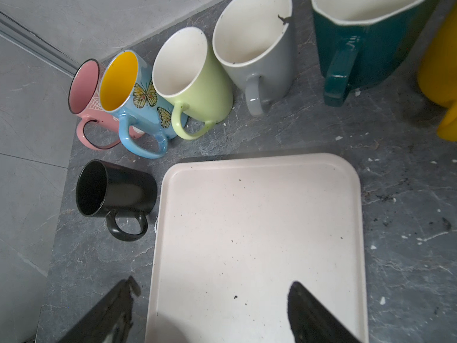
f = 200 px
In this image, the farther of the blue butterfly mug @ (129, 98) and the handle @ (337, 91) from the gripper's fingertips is the blue butterfly mug.
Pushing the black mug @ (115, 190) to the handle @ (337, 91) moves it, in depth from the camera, closer
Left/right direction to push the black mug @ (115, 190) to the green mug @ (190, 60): right.
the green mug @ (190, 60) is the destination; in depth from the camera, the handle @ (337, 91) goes farther
